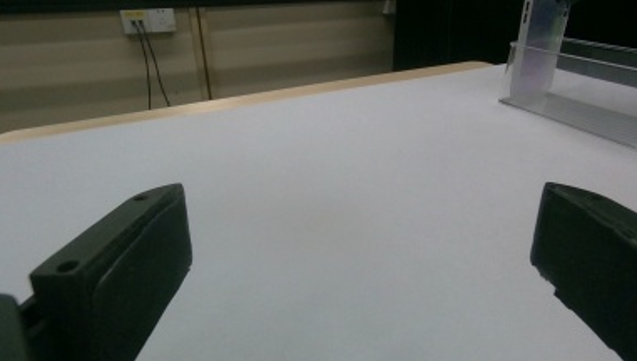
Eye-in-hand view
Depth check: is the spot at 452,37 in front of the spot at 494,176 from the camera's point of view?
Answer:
no
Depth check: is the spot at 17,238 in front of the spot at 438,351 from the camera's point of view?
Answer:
no
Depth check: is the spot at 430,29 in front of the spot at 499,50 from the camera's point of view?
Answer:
no
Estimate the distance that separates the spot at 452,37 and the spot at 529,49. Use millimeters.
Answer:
1135 mm
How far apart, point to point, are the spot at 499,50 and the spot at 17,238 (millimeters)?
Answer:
1382 mm
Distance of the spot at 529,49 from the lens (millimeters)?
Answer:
402 mm
